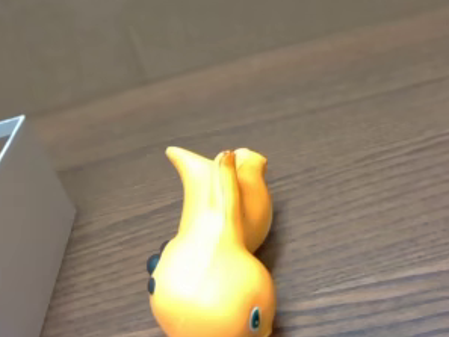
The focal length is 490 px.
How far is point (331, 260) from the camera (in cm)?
31.3
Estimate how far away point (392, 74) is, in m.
0.490
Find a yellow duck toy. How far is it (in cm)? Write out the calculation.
Location: (210, 283)
Endpoints: (151, 255), (253, 255)
Size in pixels = 253 − 151 = 102 px
Physical size ≈ 5.7 cm
Depth = focal length × physical size ÷ size in pixels = 490 × 5.7 ÷ 102 = 27.4 cm
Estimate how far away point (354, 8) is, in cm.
60.3
